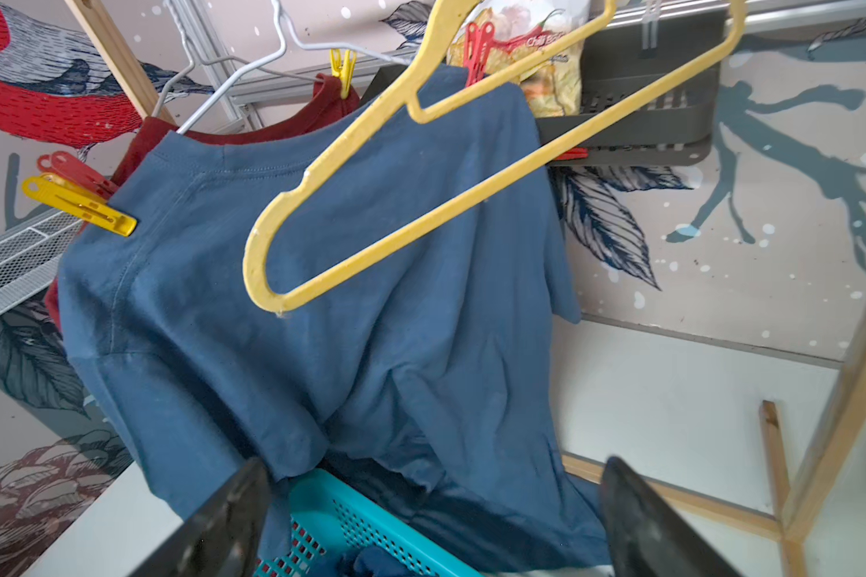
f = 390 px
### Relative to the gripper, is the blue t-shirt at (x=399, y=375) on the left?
yes

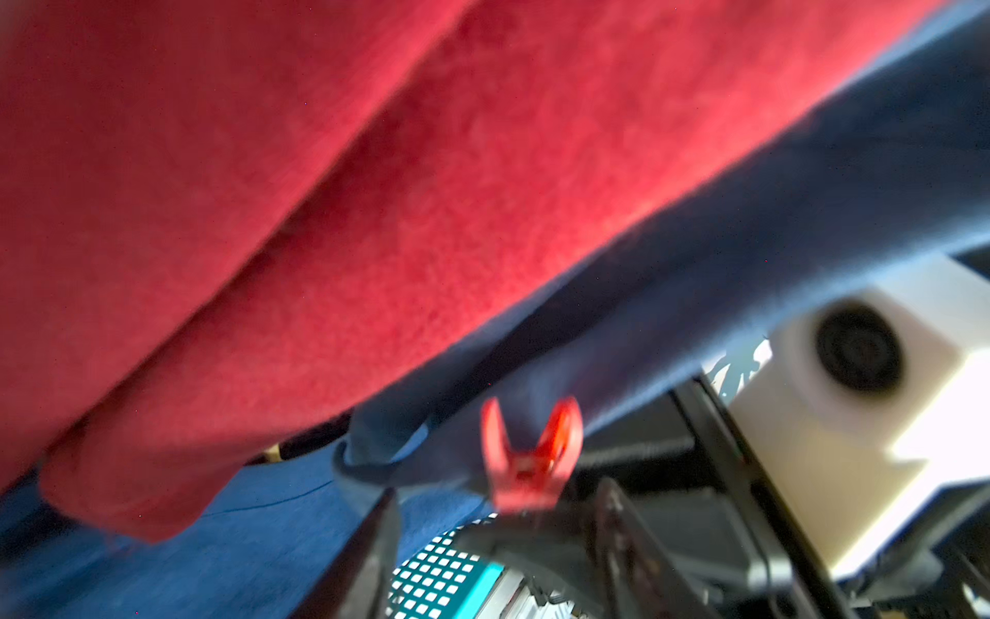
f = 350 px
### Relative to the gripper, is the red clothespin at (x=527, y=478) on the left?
no

